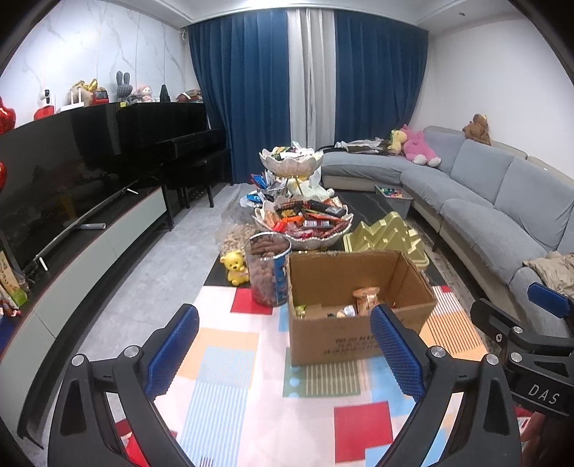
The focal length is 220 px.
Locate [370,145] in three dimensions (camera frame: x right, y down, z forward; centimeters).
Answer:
(89.1, -102.4, 201.1)

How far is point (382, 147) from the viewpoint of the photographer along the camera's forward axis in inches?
79.02

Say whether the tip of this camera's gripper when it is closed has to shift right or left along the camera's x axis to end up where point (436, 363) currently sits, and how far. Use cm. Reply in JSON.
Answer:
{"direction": "right", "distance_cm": 5.7}

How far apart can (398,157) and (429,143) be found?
0.57 meters

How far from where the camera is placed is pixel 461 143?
150.2cm

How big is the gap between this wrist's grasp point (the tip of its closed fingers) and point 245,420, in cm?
29.2

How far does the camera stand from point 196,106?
207.3 cm

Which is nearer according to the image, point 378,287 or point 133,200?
point 378,287

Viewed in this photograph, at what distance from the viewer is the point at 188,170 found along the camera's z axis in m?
1.82

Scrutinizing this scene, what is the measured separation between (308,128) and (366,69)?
3.665ft

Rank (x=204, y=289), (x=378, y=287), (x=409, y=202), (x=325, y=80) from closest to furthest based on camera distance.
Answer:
(x=378, y=287) → (x=204, y=289) → (x=409, y=202) → (x=325, y=80)

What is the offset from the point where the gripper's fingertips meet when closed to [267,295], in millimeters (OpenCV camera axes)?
(-36, 76, 339)

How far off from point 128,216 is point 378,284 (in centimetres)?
139.8

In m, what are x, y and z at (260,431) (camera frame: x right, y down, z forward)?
(-0.038, 0.293, 0.253)

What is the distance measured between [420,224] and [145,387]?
199.3 cm

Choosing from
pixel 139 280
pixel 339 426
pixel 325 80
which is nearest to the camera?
pixel 339 426

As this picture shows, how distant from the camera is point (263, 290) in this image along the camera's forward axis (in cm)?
46.5

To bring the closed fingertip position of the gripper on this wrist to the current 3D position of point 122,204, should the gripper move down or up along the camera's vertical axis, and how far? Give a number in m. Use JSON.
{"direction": "up", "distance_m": 0.308}

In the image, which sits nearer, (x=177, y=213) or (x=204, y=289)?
(x=204, y=289)

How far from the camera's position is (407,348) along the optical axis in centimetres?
7.3

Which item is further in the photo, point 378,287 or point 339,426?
point 378,287

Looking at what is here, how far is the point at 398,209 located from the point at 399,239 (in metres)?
1.43

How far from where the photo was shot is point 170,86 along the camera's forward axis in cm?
185.3

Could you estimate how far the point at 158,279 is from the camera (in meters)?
1.18

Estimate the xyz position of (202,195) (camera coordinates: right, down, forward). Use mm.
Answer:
(-945, -563, 2391)

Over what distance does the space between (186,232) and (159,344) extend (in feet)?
5.75

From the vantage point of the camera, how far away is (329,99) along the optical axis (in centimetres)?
217.5
